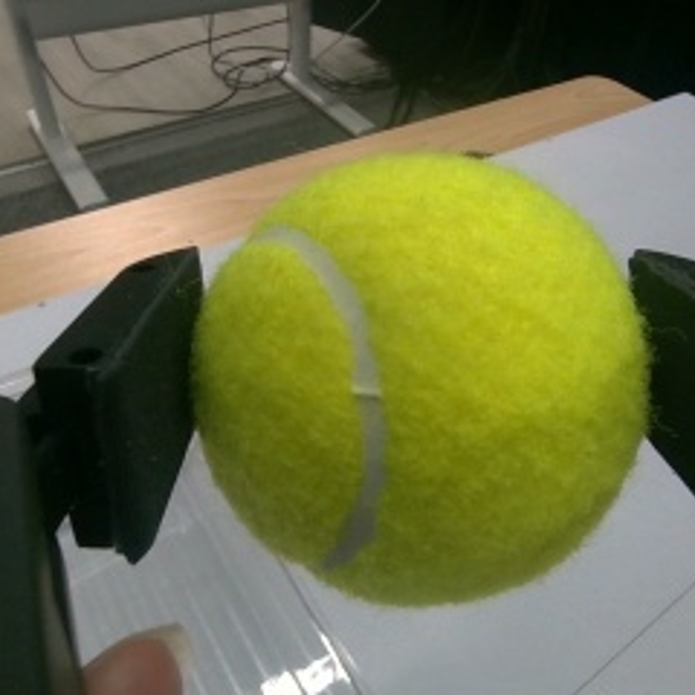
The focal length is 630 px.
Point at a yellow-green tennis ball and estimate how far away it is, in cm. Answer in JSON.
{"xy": [421, 346], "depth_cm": 7.9}
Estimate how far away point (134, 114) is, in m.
1.835
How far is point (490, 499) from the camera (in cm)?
8.1
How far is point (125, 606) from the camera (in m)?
0.233
